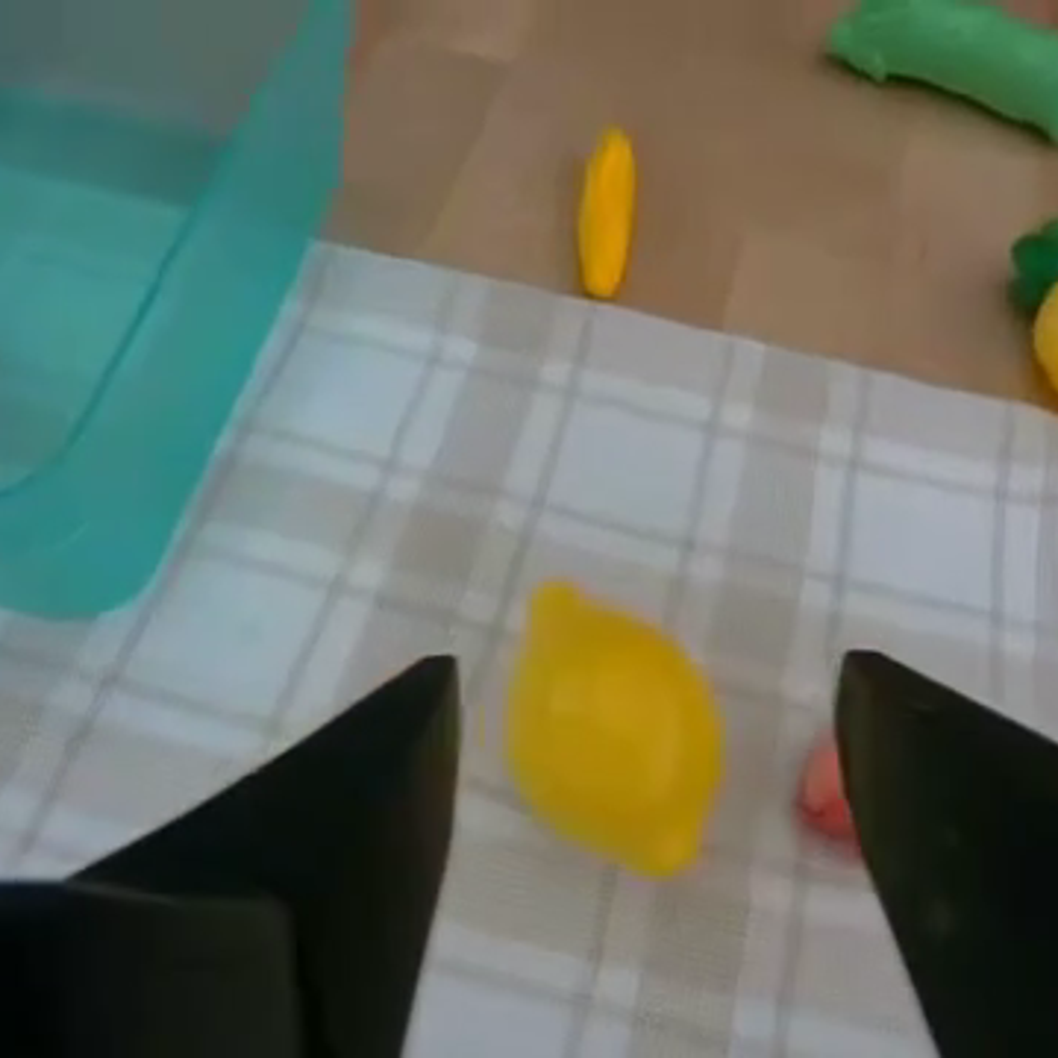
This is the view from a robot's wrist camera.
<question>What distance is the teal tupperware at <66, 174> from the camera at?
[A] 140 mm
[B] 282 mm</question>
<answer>B</answer>
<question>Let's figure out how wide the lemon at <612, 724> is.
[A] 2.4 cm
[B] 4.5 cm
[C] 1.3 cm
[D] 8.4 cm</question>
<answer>B</answer>
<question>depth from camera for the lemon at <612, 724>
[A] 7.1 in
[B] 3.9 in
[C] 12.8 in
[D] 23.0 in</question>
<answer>A</answer>
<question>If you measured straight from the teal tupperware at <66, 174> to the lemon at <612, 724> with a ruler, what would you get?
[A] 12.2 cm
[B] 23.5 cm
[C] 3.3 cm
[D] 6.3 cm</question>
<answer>B</answer>
